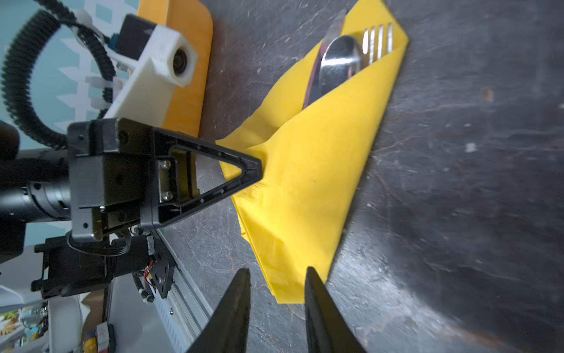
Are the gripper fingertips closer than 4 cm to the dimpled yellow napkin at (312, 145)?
No
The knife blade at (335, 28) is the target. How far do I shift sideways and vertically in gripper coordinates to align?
Right 4.8 cm, then up 11.0 cm
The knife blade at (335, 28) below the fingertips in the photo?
No
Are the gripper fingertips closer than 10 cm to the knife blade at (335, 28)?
No
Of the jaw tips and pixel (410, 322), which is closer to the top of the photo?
The jaw tips
